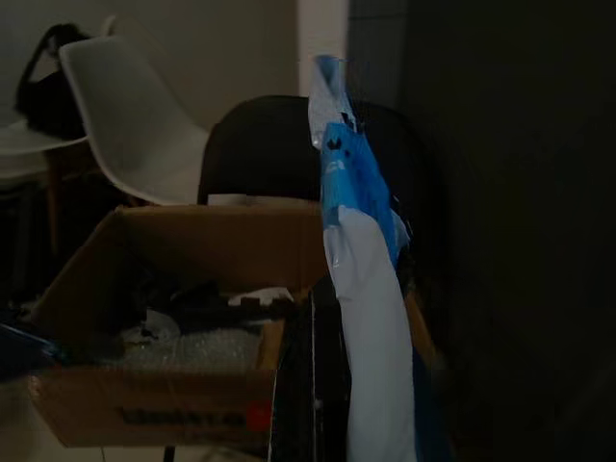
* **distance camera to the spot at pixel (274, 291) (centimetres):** 64.9
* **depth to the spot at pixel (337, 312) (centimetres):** 7.4
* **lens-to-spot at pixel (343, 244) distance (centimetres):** 7.0
